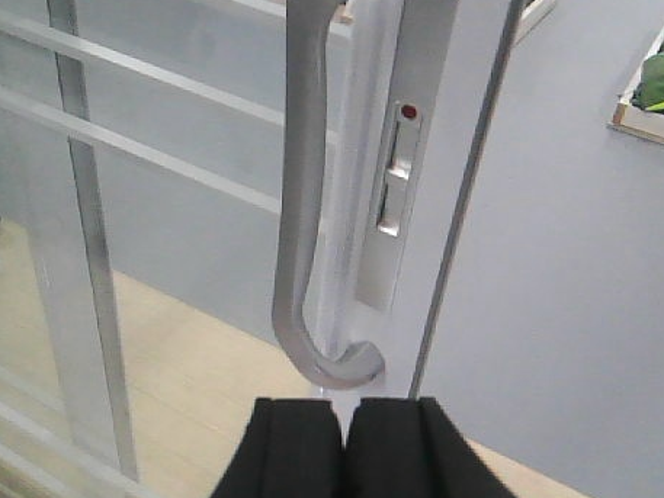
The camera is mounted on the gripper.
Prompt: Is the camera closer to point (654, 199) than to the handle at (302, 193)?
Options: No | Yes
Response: No

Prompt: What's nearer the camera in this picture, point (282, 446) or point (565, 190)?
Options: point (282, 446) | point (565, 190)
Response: point (282, 446)

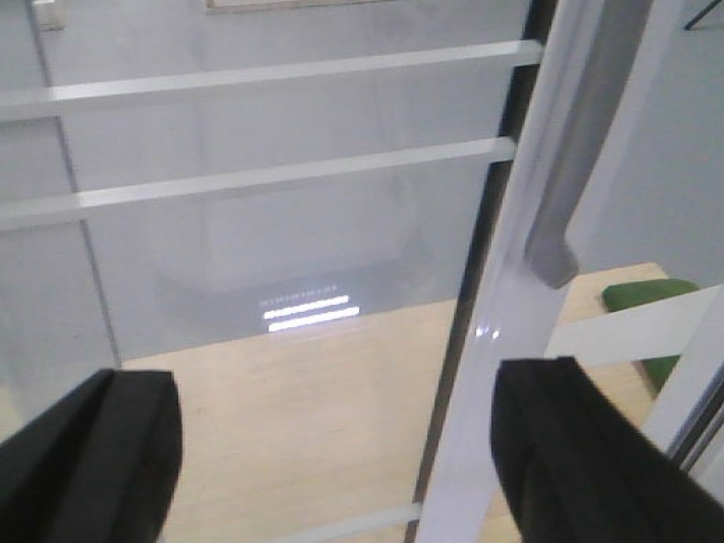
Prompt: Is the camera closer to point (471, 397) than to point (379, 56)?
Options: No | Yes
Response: No

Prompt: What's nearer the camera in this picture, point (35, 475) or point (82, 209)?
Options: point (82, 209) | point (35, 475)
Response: point (35, 475)

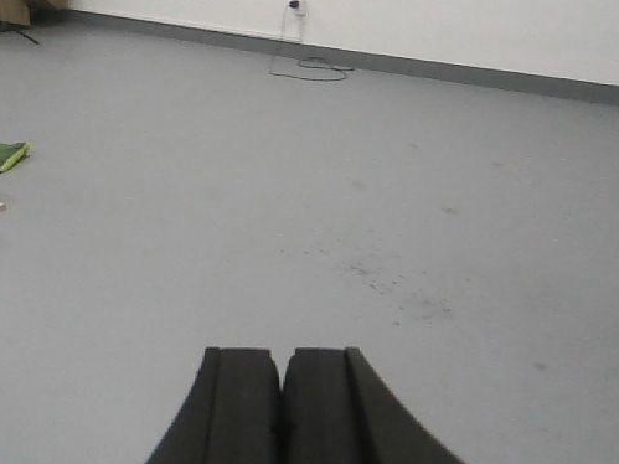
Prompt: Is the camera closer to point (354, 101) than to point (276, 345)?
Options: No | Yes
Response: No

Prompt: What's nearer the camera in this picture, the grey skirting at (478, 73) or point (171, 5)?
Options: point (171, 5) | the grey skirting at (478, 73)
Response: the grey skirting at (478, 73)

